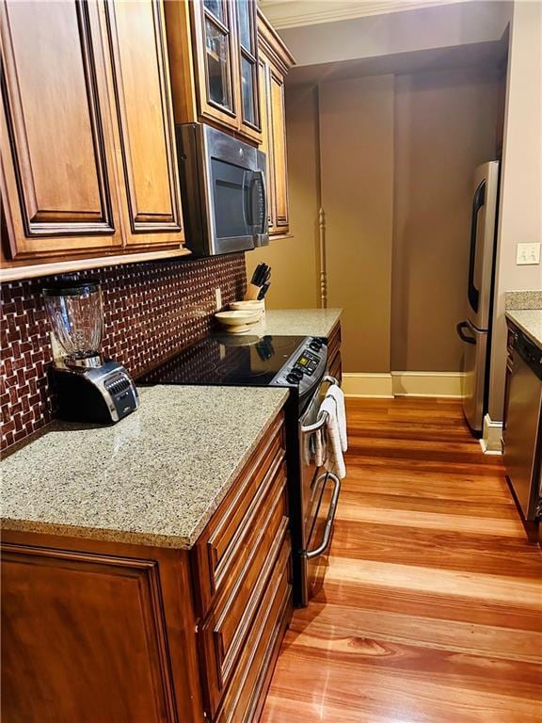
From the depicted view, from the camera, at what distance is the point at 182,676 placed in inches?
35.9

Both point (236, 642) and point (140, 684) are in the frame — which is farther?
point (236, 642)

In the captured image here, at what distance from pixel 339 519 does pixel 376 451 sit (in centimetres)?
83

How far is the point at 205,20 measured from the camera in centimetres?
158

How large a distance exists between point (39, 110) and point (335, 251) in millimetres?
3161

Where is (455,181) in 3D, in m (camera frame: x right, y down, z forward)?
(1.39, -1.36, 3.63)

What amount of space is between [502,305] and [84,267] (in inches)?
98.5

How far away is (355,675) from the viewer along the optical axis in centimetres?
156

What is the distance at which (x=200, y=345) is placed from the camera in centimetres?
218

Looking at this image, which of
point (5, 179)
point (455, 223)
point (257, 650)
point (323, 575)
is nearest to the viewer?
point (5, 179)

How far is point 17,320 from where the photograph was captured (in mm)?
1191

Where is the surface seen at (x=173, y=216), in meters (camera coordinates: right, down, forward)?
(-0.30, -0.45, 1.50)

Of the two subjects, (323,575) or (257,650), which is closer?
(257,650)

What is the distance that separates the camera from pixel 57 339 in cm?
131

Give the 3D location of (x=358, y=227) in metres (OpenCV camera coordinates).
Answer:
(0.69, -1.06, 3.80)

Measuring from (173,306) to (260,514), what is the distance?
105 cm

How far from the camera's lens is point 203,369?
176 centimetres

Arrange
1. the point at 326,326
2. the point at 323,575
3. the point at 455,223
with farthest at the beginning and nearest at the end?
the point at 455,223 > the point at 326,326 > the point at 323,575

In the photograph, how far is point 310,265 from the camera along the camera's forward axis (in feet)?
13.2

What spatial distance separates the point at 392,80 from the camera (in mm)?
3506

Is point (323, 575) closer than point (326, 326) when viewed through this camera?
Yes

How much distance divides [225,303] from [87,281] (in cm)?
140

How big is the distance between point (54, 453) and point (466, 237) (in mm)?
3462
